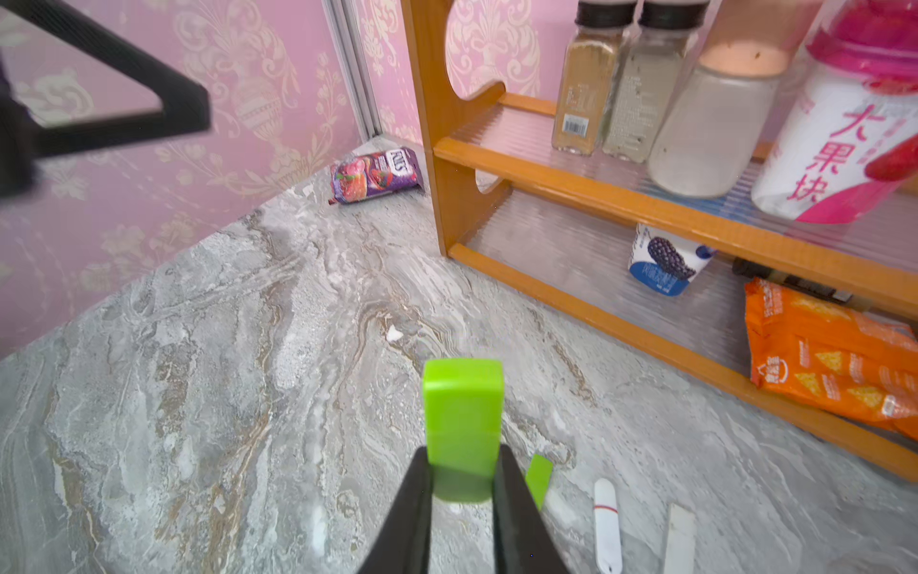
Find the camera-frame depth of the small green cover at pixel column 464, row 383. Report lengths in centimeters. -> About 7.3 centimeters.
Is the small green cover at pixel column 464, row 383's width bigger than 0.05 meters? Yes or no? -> No.
